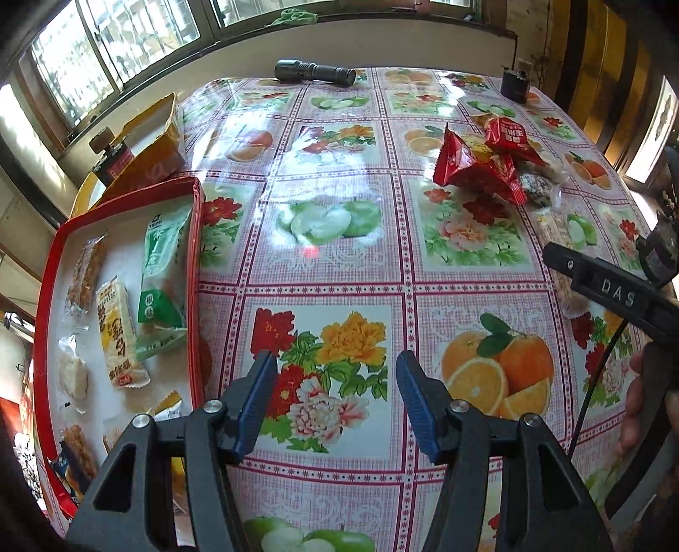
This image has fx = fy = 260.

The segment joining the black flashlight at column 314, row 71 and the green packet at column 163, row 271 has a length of 42.0 centimetres.
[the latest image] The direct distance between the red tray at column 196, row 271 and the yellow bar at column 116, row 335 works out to 7.9 centimetres.
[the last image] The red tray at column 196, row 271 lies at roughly 15.5 centimetres from the camera.
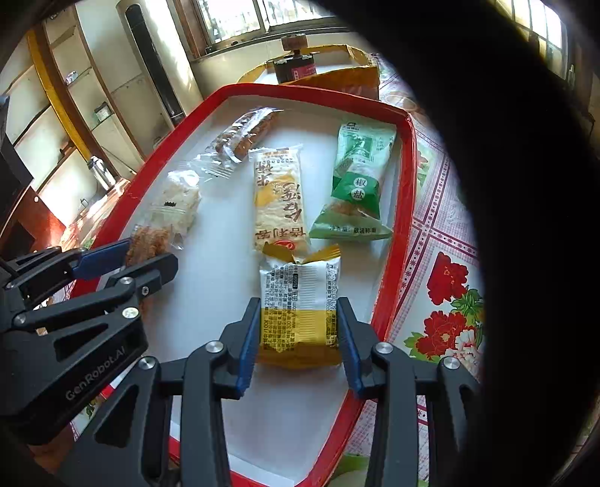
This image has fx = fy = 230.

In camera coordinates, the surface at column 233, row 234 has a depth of 14.6 centimetres.
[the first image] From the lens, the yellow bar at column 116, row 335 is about 13.3 centimetres away.
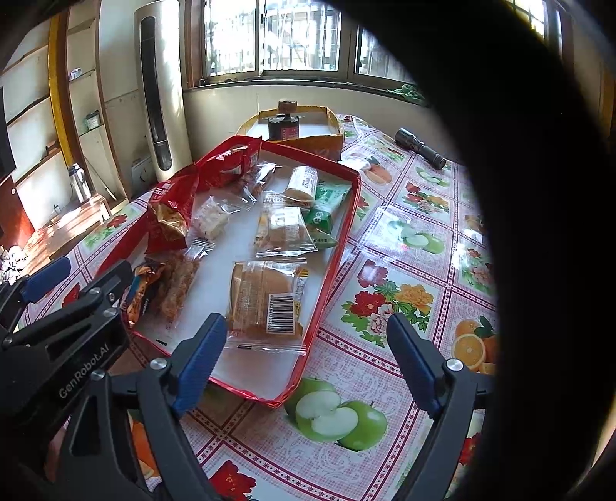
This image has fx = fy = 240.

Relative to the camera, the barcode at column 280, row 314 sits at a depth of 15.8 centimetres.
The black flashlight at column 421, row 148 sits 50.4 centimetres from the camera.
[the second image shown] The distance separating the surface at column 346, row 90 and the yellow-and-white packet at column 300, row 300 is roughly 22.4 centimetres.
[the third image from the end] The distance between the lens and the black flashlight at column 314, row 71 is 34.0 centimetres.
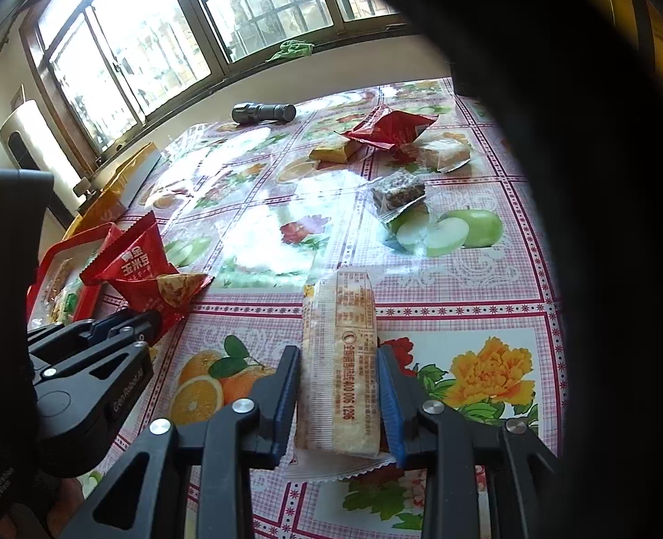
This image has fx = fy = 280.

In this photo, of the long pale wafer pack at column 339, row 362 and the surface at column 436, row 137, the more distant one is the surface at column 436, row 137.
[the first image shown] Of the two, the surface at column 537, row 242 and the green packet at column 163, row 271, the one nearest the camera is the green packet at column 163, row 271.
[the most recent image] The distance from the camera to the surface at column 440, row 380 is 11.2 centimetres.
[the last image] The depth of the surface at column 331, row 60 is 87.5 centimetres.
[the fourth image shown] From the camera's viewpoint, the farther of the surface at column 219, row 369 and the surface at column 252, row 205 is the surface at column 252, row 205.
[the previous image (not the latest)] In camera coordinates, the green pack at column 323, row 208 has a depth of 24.7 centimetres.
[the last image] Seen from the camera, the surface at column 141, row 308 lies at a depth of 16.0 centimetres.
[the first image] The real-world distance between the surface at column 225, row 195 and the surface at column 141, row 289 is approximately 12.3 centimetres.
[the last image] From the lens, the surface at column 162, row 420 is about 6.2 centimetres away.
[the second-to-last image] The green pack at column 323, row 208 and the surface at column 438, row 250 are 16.7 centimetres apart.
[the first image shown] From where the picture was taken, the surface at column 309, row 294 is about 17.8 centimetres away.
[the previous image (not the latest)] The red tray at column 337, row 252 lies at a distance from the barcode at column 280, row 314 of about 8.8 centimetres.
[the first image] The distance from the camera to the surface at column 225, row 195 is 22.1 centimetres.
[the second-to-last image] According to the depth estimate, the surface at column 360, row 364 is 18.1 centimetres from the camera.
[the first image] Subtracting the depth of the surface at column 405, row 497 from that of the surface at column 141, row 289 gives 2.7 centimetres.
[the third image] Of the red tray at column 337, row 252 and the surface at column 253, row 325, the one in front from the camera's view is the surface at column 253, row 325.
